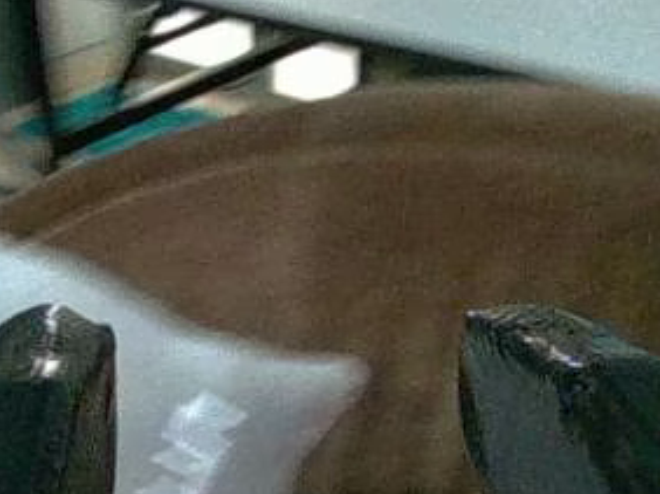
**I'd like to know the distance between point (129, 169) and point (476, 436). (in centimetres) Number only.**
43.9

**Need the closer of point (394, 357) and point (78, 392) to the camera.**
point (78, 392)

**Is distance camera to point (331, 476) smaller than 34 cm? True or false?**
False

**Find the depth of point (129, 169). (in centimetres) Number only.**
52.2

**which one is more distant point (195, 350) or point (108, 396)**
point (195, 350)

